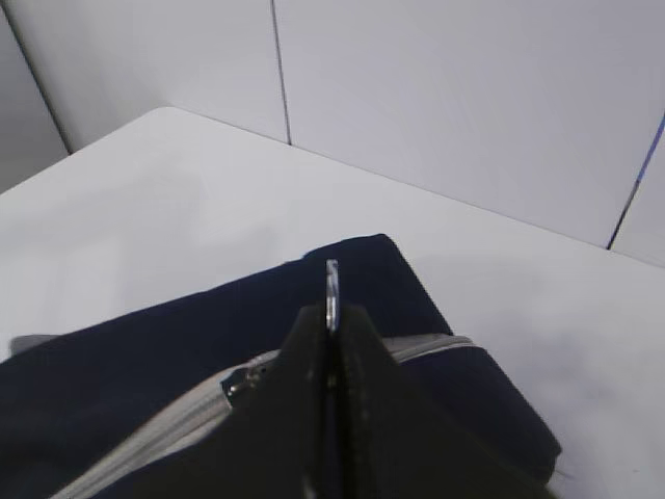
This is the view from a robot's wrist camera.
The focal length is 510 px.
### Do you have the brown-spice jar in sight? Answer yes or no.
no

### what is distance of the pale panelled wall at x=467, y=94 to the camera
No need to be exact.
Maybe 505 millimetres.

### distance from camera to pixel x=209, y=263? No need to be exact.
Looks like 543 millimetres.

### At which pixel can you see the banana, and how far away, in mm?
I can't answer that: there isn't a banana in the photo.

